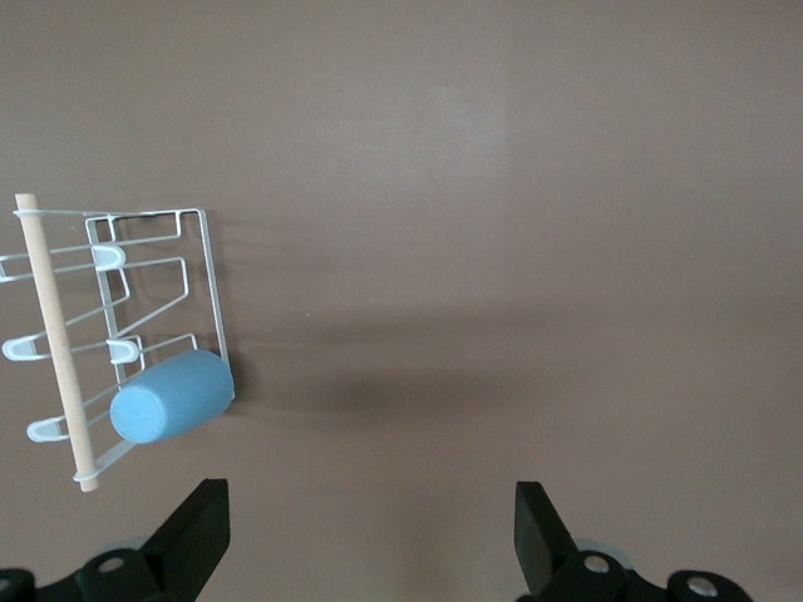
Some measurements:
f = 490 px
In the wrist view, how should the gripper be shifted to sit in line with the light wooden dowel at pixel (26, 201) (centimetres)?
Centering the claw on the light wooden dowel at pixel (26, 201) means moving it 27.9 cm to the left and 12.4 cm up.
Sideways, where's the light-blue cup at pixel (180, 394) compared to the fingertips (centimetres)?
The lateral move that lines the hand up with the light-blue cup at pixel (180, 394) is 19.6 cm to the left.
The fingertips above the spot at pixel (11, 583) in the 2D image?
Yep.
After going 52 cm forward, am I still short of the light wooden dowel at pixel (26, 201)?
nope
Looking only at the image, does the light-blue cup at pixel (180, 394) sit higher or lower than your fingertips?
In the image, the light-blue cup at pixel (180, 394) appears higher than the fingertips.
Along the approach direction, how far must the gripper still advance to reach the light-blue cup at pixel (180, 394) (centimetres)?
The gripper's remaining advance to be level with the light-blue cup at pixel (180, 394) is 27.4 cm.
